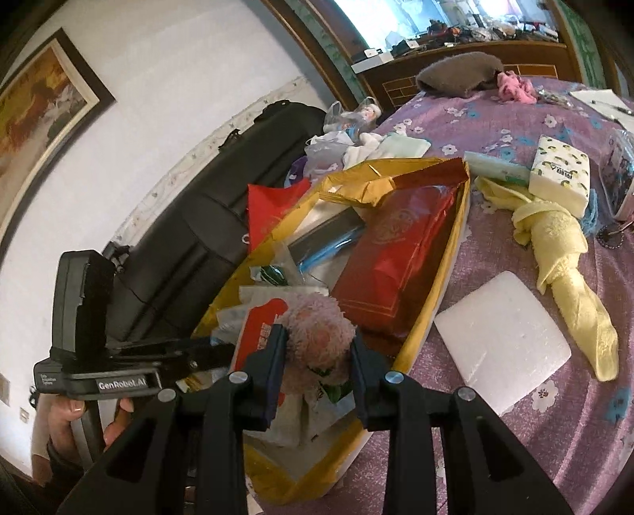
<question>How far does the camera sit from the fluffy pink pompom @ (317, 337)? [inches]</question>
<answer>4.3 in</answer>
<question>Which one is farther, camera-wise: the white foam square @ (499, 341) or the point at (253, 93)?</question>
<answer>the point at (253, 93)</answer>
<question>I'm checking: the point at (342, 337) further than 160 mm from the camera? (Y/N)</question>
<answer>N</answer>
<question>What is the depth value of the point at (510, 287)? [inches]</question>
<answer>4.8 in</answer>
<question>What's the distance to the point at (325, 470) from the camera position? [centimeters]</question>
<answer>8.3 cm</answer>
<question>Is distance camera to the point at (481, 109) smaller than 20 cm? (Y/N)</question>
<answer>N</answer>
